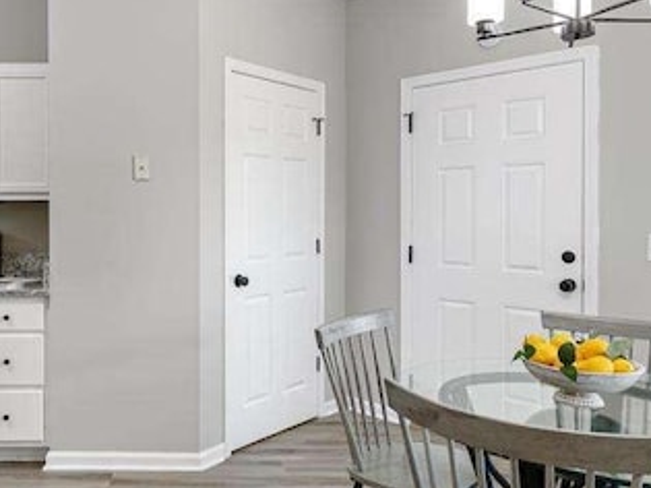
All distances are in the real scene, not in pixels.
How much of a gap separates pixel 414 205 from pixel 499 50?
3.31 ft

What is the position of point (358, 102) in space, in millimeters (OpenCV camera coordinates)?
(196, -922, 4551)

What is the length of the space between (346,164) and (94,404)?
2224 millimetres

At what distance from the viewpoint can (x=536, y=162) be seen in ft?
13.2

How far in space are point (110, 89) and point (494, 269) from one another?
7.73 feet

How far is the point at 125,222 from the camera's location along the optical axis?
3321mm

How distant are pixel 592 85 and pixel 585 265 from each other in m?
0.93

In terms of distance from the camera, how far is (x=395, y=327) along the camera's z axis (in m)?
4.53

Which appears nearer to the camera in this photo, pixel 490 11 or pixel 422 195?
pixel 490 11

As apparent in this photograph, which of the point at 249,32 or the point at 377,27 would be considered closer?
the point at 249,32

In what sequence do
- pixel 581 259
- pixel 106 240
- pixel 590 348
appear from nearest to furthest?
pixel 590 348
pixel 106 240
pixel 581 259

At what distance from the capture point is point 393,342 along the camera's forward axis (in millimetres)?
4524

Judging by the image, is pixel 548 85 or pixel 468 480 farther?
pixel 548 85

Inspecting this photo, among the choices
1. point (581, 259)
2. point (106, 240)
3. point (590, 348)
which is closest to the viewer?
point (590, 348)

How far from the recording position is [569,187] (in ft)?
12.9

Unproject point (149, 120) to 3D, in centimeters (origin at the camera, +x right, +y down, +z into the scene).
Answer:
(-87, -61, 331)

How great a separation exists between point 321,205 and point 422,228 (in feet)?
2.04

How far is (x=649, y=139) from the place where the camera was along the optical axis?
12.3 ft

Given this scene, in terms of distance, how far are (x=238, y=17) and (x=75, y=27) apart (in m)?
0.89

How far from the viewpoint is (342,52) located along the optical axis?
455 cm

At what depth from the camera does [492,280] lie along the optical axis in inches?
164

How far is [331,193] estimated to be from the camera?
449cm

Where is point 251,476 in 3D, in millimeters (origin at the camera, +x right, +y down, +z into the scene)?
(-377, 1128, 3424)
